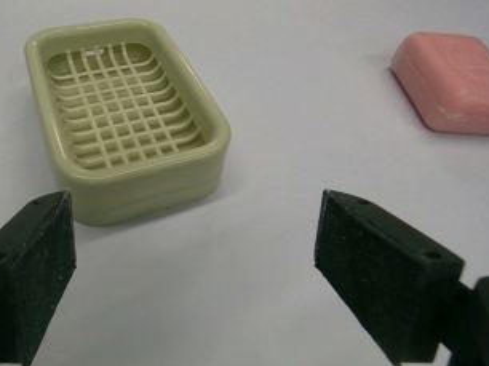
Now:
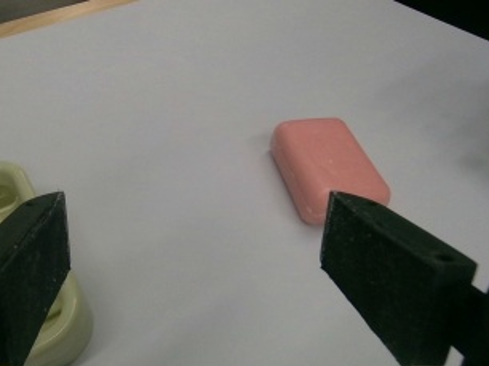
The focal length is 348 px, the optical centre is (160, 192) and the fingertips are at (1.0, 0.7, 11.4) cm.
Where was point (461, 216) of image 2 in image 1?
out of view
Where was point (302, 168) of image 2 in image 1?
[438, 71]
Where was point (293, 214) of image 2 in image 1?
[416, 121]
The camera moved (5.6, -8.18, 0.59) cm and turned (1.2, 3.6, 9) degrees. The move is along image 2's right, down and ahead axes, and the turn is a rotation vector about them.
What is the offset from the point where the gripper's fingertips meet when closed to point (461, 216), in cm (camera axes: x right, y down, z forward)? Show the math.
Same point in image 1: out of view, so can't triangulate
Estimated depth ≈ 23.5 cm
Right of the camera ≈ 20.6 cm
Down from the camera ≈ 1.7 cm
From the fingertips = (right, down, depth) − fingertips = (20.6, 1.7, 23.5) − (1.0, 0.7, 11.4) = (19.6, 1.0, 12.1) cm
Between the fingers? no
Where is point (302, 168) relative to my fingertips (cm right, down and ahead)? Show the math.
Same point in image 1: (438, 71)
Lens distortion: small
Corrected for the turn = (438, 71) rotated by (-1.2, -3.6, -9) degrees = (382, 46)
Parallax in y = 46 − 168 = -122 px
Pixels from centre = 46 − 192 = -146 px
Depth = (focal length × move down − pixels from centre × move ahead) / parallax = (348 × (-8.18) − (-146) × 0.59) / (-122) = (-2846.64 − (-86.14)) / (-122) = -2760.5 / (-122) = 22.6 cm
Right of the camera = (x − centre x) × depth / focal length = (302 − 160) × 22.6 / 348 = 9.2 cm
Down from the camera = (y − centre y) × depth / focal length = (168 − 192) × 22.6 / 348 = -1.6 cm
From the fingertips = (right, down, depth) − fingertips = (9.2, -1.6, 22.6) − (1.0, 0.7, 11.4) = (8.2, -2.3, 11.2) cm
Between the fingers? no
